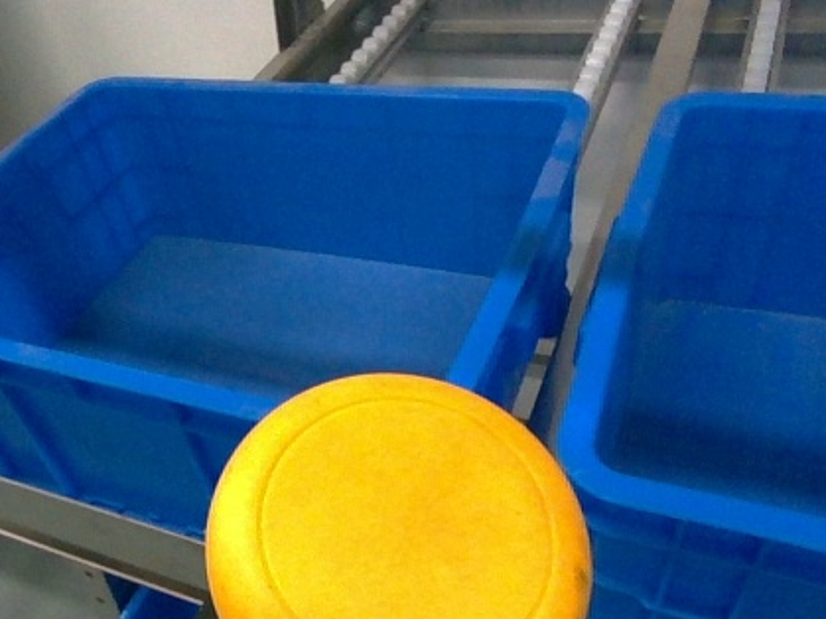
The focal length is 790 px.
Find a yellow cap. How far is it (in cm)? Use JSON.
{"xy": [399, 547], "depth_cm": 7.2}
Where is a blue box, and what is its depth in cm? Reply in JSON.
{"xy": [736, 444], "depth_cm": 50.2}
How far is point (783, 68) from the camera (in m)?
0.959
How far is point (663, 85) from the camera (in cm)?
68.1
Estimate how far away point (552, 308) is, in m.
0.499
